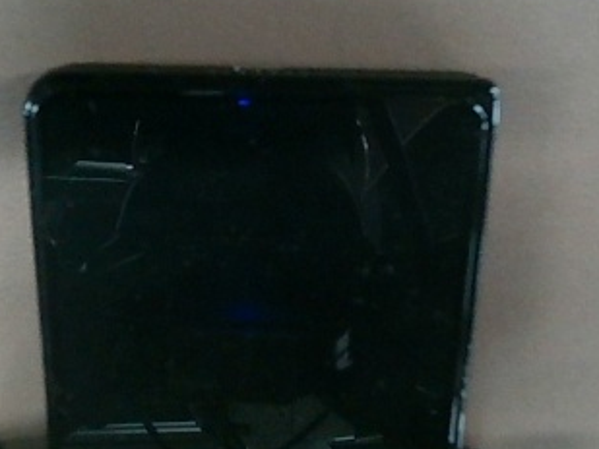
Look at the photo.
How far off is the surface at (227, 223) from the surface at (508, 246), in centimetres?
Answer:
4.9 centimetres.
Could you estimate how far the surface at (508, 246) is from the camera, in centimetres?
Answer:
13.0 centimetres.
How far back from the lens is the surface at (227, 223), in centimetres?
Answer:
11.6 centimetres.
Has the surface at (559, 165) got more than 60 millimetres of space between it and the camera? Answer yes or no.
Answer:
Yes.
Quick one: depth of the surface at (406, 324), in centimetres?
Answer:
12.3 centimetres.
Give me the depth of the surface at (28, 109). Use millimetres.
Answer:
109 millimetres.
